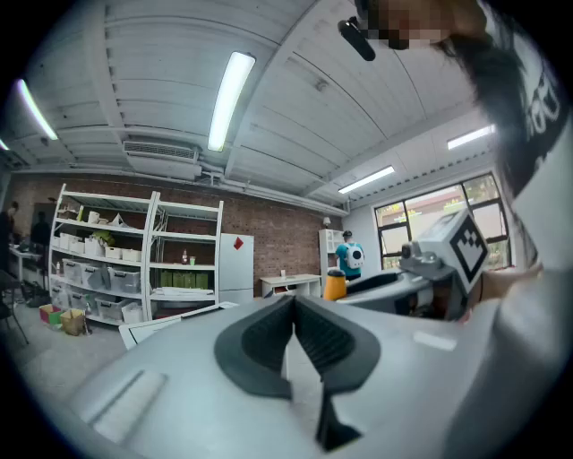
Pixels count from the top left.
Which object has the greater depth, the spot at pixel (202,189) or the spot at pixel (411,275)?
spot at pixel (202,189)
Which sits in front relative to the camera, the spot at pixel (361,130) or the spot at pixel (330,263)?
spot at pixel (361,130)
Depth reading at the spot at pixel (230,167) (meters)? Leave out the unit.
2.19
I'd like to know the distance between the spot at pixel (204,253) and the spot at pixel (361,130). (in meters) Leave out the unit.
3.32
